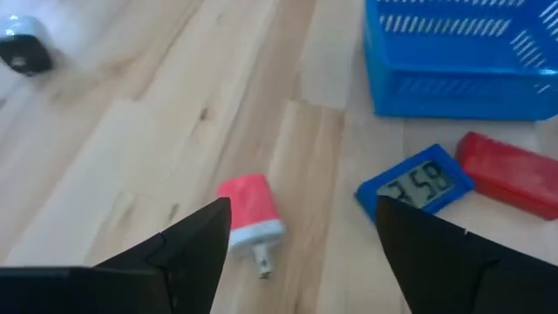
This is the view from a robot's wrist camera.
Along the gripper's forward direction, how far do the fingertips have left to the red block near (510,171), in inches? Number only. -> 2.5
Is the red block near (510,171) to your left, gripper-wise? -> no
